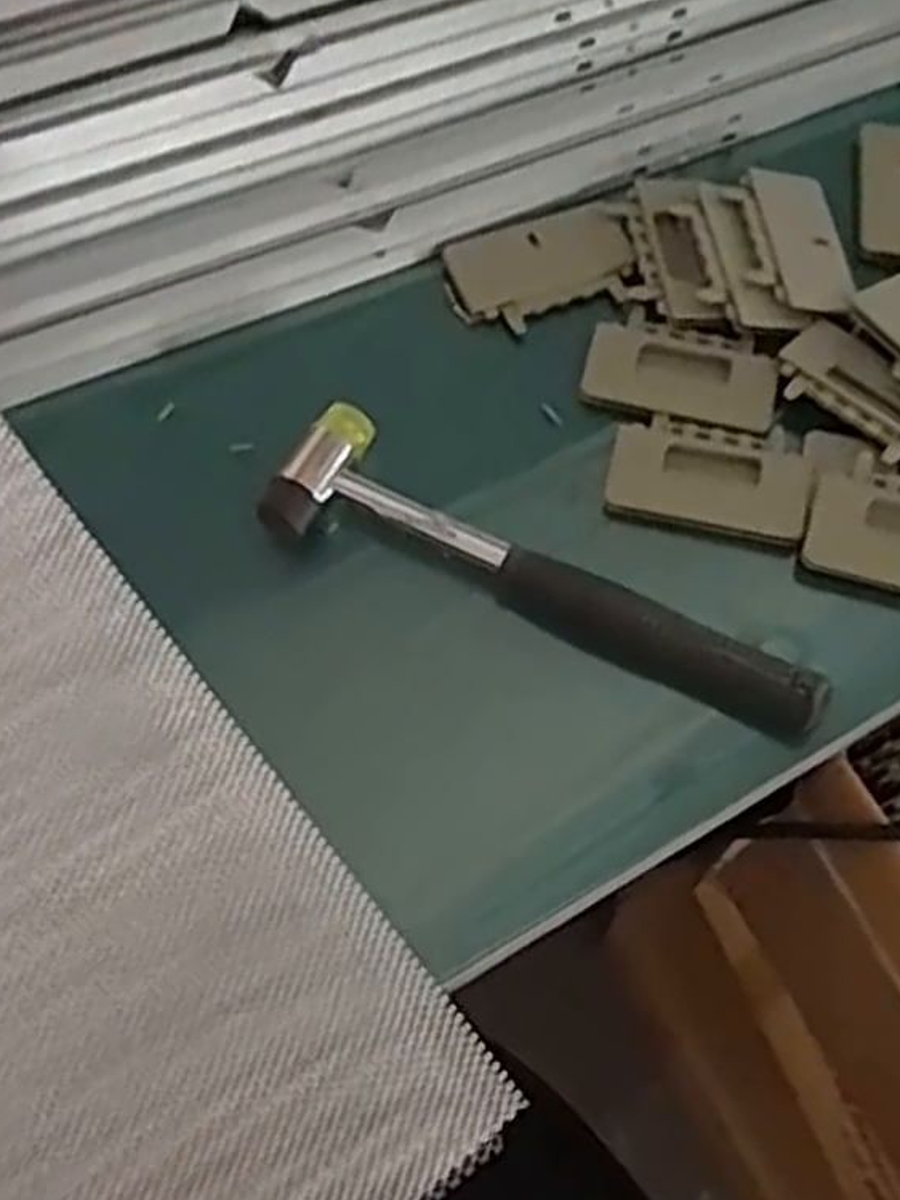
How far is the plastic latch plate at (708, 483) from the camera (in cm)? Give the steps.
Opposite edges: (610, 460), (809, 500)
Actual span ≈ 8.8 cm
Span in pixels = sqrt((809 - 610)^2 + (500 - 460)^2) = 203 px
Focal length ≈ 1220 px
Distance from the camera = focal length * actual span / span in pixels = 1220 * 8.8 / 203 = 52.9 cm
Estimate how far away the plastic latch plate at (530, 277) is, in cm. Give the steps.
Opposite edges: (452, 299), (634, 244)
Actual span ≈ 8.9 cm
Span in pixels = sqrt((634 - 452)^2 + (299 - 244)^2) = 190 px
Distance from the camera = focal length * actual span / span in pixels = 1220 * 8.9 / 190 = 57.1 cm
